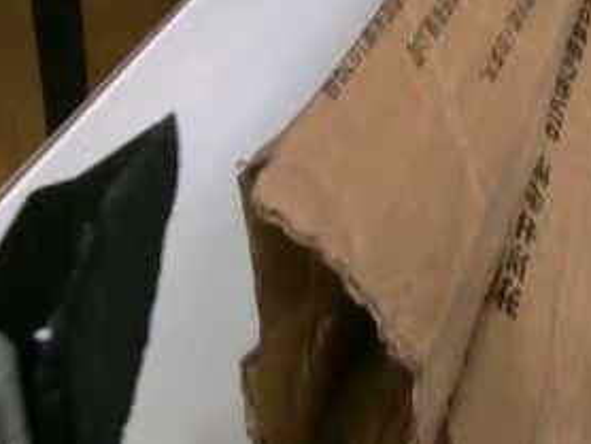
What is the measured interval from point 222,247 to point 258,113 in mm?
45

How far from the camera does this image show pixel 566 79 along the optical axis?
0.596 ft

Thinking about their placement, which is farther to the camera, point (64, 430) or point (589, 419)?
point (589, 419)

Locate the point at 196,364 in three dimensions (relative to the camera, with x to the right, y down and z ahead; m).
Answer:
(-0.023, 0.025, 0.170)

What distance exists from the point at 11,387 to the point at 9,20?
159.7cm

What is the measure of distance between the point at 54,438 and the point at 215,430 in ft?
0.260

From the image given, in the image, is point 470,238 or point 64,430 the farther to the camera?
point 470,238

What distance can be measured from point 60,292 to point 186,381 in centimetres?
8.5

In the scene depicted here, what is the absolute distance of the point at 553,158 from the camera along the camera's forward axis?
0.163m

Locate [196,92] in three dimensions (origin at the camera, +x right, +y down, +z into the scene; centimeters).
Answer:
(-3.2, -3.2, 22.7)

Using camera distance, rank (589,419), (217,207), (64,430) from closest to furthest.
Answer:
(64,430) < (589,419) < (217,207)

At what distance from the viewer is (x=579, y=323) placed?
0.142 metres

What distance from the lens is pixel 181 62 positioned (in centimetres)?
23.5

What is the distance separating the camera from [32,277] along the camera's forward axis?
90 millimetres

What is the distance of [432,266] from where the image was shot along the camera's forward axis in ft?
0.343

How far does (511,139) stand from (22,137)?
1324 millimetres

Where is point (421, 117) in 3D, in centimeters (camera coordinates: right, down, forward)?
(2.1, -1.3, 11.4)

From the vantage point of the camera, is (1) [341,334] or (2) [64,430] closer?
(2) [64,430]

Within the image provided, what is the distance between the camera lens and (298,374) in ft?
0.415

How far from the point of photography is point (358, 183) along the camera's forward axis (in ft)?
0.329

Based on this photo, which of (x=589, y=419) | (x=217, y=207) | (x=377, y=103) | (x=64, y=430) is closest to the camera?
(x=64, y=430)

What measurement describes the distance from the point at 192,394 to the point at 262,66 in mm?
101

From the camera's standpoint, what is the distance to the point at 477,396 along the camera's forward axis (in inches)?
4.75
